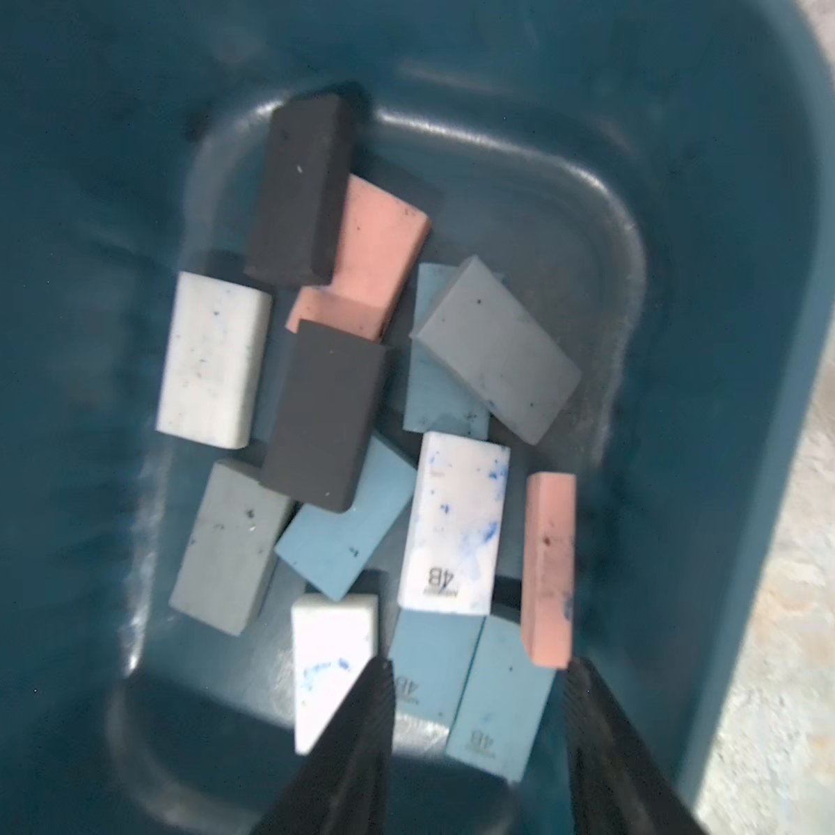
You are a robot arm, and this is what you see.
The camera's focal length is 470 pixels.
Estimate the gripper-frame move that brings the fingertips to the dark teal-blue plastic storage box at x=26, y=181. [inches]
3.8 left, then 3.4 up, then 1.8 forward
